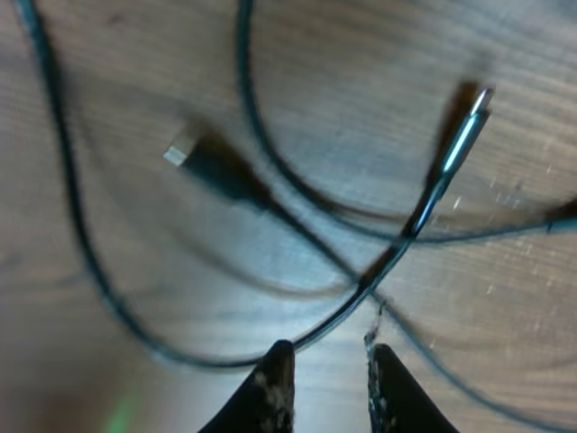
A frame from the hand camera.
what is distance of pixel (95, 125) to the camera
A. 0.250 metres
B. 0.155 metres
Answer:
B. 0.155 metres
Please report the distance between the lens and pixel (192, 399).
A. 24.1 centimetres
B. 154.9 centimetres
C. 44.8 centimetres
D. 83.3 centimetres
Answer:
A. 24.1 centimetres
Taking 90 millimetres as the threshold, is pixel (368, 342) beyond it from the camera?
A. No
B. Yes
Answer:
B. Yes
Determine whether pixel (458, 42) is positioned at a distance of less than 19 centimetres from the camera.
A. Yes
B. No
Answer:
A. Yes
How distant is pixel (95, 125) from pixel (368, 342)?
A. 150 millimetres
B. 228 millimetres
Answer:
A. 150 millimetres
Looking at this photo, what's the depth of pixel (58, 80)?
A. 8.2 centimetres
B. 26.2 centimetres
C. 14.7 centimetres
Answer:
C. 14.7 centimetres
